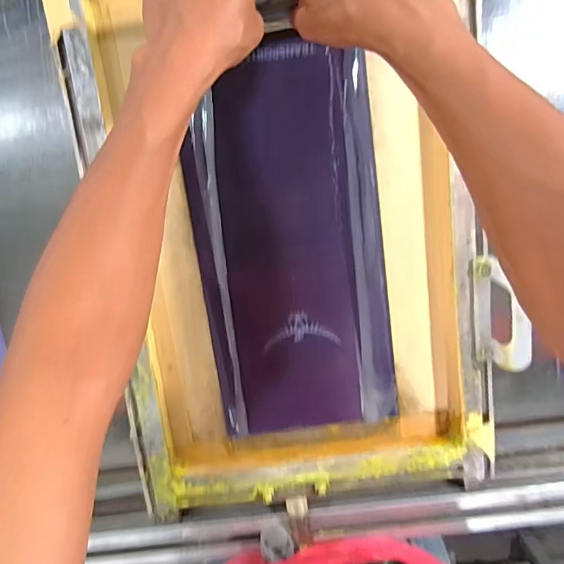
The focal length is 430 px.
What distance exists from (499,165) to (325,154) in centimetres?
23.3

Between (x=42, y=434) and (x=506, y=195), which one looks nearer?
(x=42, y=434)

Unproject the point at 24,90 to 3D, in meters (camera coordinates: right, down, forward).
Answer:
(-0.280, -0.208, 0.426)

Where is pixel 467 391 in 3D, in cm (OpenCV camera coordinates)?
(21.3, 12.2, 53.6)

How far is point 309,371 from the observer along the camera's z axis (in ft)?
1.791

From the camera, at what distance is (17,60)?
0.414m

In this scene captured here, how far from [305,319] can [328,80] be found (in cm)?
27.2

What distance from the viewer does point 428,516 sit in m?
0.584

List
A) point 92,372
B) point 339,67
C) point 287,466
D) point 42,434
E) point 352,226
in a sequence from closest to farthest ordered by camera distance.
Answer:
point 42,434
point 92,372
point 339,67
point 352,226
point 287,466

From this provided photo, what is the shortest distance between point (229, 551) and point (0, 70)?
0.626 m

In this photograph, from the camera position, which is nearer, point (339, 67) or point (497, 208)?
point (497, 208)

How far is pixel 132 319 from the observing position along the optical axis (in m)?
0.285

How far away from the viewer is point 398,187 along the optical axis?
48.4 centimetres

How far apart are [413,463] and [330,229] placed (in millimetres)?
300

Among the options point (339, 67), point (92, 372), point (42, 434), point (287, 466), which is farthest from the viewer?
point (287, 466)

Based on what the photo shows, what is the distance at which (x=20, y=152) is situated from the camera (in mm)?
441

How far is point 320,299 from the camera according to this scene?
51.9cm

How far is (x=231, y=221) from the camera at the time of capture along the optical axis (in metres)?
0.483

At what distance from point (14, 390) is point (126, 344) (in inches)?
2.65

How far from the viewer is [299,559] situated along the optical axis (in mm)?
548

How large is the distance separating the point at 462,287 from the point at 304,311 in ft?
0.582

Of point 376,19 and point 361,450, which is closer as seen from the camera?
point 376,19

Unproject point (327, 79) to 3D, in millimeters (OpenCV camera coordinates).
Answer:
(49, -218, 443)
